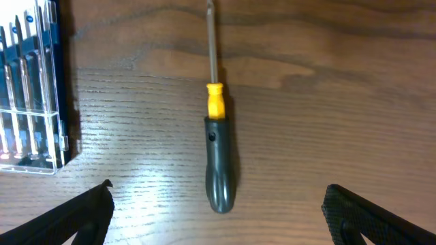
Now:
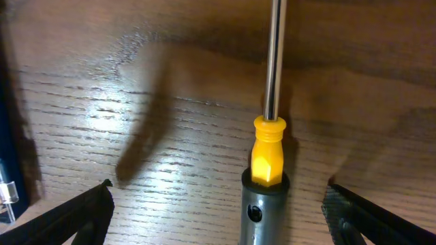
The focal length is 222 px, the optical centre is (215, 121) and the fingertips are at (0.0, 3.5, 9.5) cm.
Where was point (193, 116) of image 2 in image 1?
[175, 87]
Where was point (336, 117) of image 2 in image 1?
[250, 82]
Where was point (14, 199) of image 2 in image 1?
[66, 148]
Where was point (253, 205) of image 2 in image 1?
[211, 132]
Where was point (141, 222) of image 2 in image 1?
[145, 165]
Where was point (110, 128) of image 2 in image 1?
[126, 99]
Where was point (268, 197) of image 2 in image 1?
[217, 123]
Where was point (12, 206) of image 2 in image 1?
[64, 154]
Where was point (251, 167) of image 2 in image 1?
[208, 111]
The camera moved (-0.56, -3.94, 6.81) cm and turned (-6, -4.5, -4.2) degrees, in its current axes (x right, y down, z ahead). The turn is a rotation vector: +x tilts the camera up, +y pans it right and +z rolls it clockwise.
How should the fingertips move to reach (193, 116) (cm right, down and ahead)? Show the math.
Same point in image 1: (175, 87)
Lens distortion: small
Corrected for the turn = (175, 87) rotated by (6, 4.5, 4.2) degrees = (196, 61)
Disparity in y = 61 − 116 = -55 px
Pixels from centre = 61 − 121 = -60 px
Depth = (focal length × move down − pixels from centre × move ahead) ÷ disparity = (222 × (-3.94) − (-60) × 6.81) ÷ (-55) = (-874.68 − (-408.6)) ÷ (-55) = -466.08 ÷ (-55) = 8.5 cm
Right of the camera = (x − centre x) × depth ÷ focal length = (193 − 215) × 8.5 ÷ 222 = -0.8 cm
Down from the camera = (y − centre y) × depth ÷ focal length = (116 − 121) × 8.5 ÷ 222 = -0.2 cm
Offset = (right, down, depth) − fingertips = (-0.8, -0.2, 8.5) − (0.0, 3.5, 9.5) = (-0.8, -3.7, -1.0) cm
Would the fingertips close on that exact spot? no
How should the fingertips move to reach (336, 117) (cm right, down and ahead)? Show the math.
Same point in image 1: (250, 82)
Lens distortion: small
Corrected for the turn = (250, 82) rotated by (6, 4.5, 4.2) degrees = (273, 60)
Disparity in x = 273 − 336 = -63 px
Pixels from centre = 273 − 215 = 58 px
Depth = (focal length × move right − pixels from centre × move ahead) ÷ disparity = (222 × (-0.56) − 58 × 6.81) ÷ (-63) = (-124.32 − 394.98) ÷ (-63) = -519.3 ÷ (-63) = 8.2 cm
Right of the camera = (x − centre x) × depth ÷ focal length = (336 − 215) × 8.2 ÷ 222 = 4.5 cm
Down from the camera = (y − centre y) × depth ÷ focal length = (117 − 121) × 8.2 ÷ 222 = -0.1 cm
Offset = (right, down, depth) − fingertips = (4.5, -0.1, 8.2) − (0.0, 3.5, 9.5) = (4.5, -3.6, -1.3) cm
Would the fingertips close on that exact spot? no
